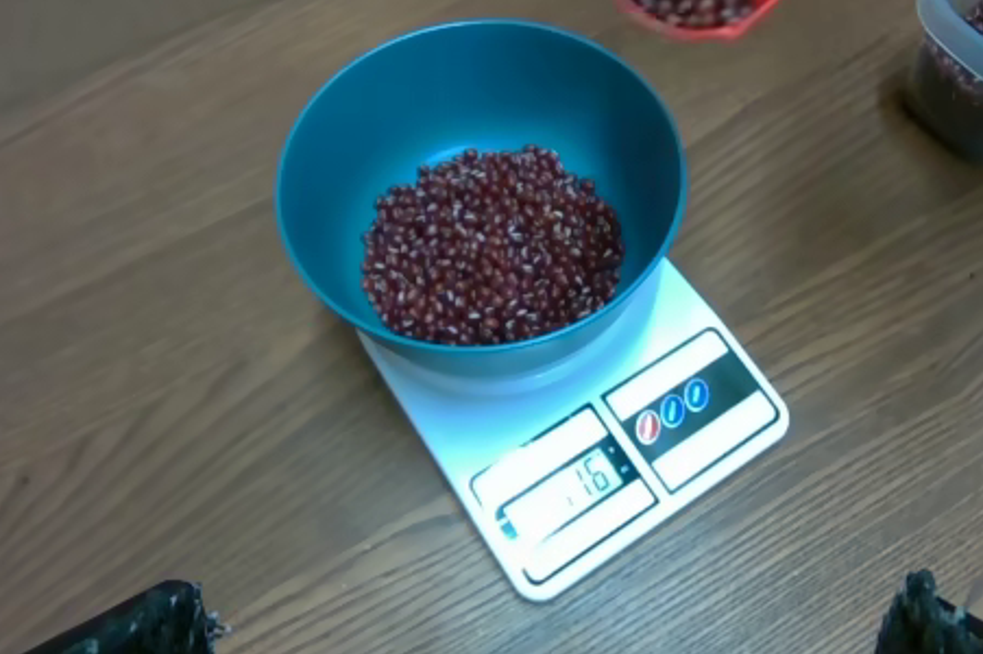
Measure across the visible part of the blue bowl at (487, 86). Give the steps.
True size ~ 16.3 cm
Opposite edges: (336, 75), (624, 301)
Size in the image = sqrt((624 - 336)**2 + (301 - 75)**2) = 366 px
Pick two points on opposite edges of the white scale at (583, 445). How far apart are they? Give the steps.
True size ~ 15.2 cm
Opposite edges: (446, 475), (709, 308)
Size in the image = sqrt((709 - 446)**2 + (475 - 308)**2) = 312 px
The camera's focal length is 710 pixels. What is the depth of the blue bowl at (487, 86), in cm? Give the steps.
Distance from the camera = focal length * true size / size in the image = 710 * 16.3 / 366 = 31.6 cm
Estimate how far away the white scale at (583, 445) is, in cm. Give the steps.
Distance from the camera = focal length * true size / size in the image = 710 * 15.2 / 312 = 34.6 cm
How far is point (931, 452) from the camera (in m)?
0.34
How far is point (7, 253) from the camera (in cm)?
40.1
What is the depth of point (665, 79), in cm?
44.9
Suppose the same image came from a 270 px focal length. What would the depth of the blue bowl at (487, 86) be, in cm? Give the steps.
Distance from the camera = focal length * true size / size in the image = 270 * 16.3 / 366 = 12.0 cm
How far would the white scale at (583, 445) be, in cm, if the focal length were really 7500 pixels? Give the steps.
Distance from the camera = focal length * true size / size in the image = 7500 * 15.2 / 312 = 365.4 cm
